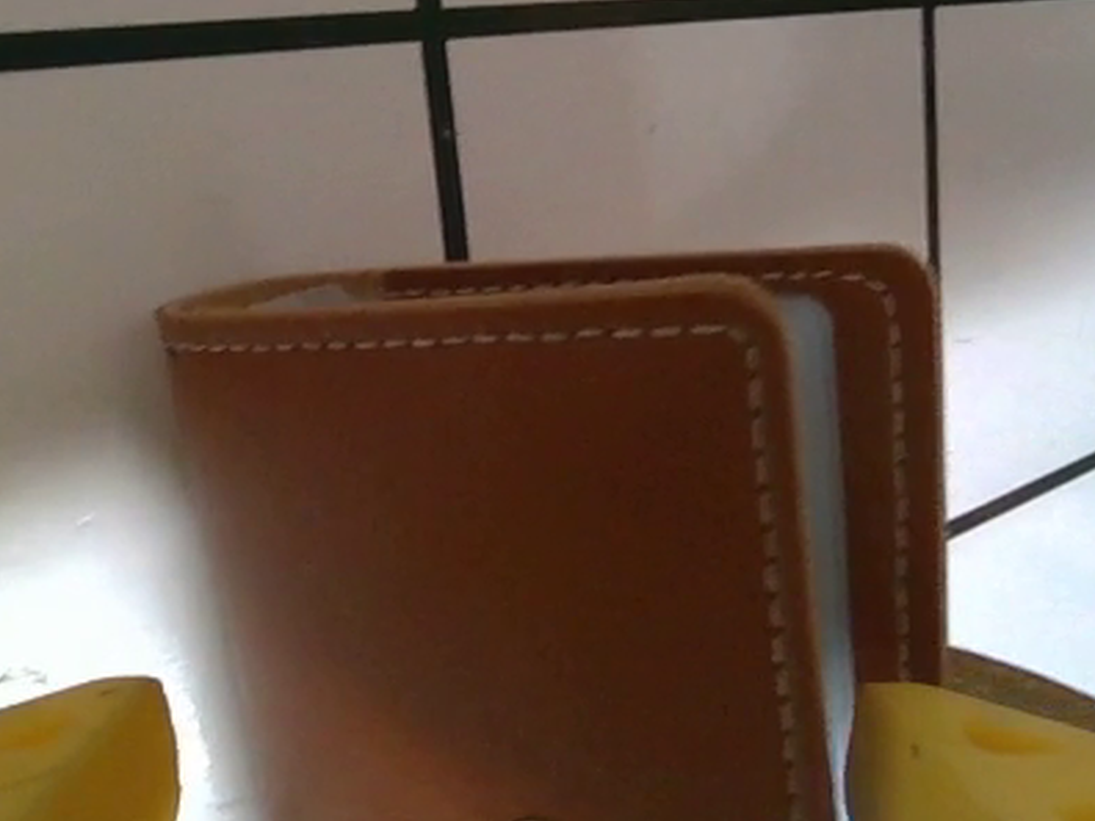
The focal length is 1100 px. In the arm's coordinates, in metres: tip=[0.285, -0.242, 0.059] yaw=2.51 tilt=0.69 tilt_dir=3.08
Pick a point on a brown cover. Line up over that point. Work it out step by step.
Brown cover: at (504, 487)
Where the gripper would land: (468, 704)
Error right in the image ≈ 0.000 m
Error up in the image ≈ 0.021 m
Image right, in the arm's axes = (cos(yaw), sin(yaw)) = (cos(2.51), sin(2.51)) = (-0.807, 0.590)
Image up, in the arm's axes = (-sin(yaw), cos(yaw)) = (-0.590, -0.807)
Move = error right × image right + error up × image up = 0.000 × (-0.807, 0.590) + 0.021 × (-0.590, -0.807) = (-0.012, -0.017) m
New position = tip + move = (0.285, -0.242) + (-0.012, -0.017) = (0.273, -0.259) m
Length of the move = √((-0.012)² + (-0.017)²) = 0.021 m
Lined up to begin with (within 0.02 m)? 0.021 ≥ 0.02, so no
